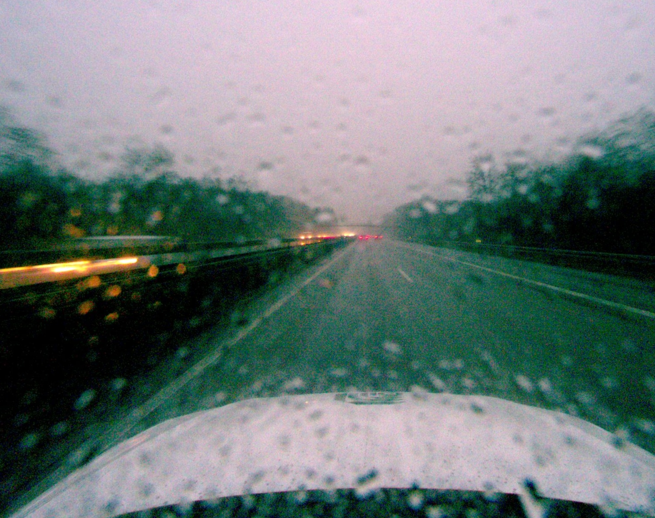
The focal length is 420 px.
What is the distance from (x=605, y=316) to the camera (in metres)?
7.15

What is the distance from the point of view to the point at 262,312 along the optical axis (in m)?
8.44

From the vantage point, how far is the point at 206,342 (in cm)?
619

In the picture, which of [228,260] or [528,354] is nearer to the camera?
[528,354]

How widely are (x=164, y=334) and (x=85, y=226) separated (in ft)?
153

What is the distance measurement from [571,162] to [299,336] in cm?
4636

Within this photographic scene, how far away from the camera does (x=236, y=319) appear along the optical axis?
25.9ft

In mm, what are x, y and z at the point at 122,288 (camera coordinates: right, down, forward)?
(-3277, 451, 7098)

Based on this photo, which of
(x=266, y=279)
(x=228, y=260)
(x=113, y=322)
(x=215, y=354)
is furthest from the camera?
(x=228, y=260)

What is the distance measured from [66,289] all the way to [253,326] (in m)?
2.76

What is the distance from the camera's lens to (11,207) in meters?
38.9

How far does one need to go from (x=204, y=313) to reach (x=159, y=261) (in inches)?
273

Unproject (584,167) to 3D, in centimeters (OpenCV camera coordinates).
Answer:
(2755, -967, 4245)

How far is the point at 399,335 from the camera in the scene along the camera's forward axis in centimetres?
639

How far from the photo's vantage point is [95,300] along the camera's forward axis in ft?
20.4

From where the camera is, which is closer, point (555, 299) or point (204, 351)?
point (204, 351)

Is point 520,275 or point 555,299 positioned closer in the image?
point 555,299

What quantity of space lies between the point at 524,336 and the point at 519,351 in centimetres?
81

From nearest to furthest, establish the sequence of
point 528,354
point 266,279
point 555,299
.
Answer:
point 528,354 → point 555,299 → point 266,279

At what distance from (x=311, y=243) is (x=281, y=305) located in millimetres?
23113

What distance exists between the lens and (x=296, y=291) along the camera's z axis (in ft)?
38.0

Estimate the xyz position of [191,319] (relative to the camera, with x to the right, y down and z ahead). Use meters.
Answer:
(-2.31, 1.00, 7.53)

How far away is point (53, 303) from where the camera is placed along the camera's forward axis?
562cm
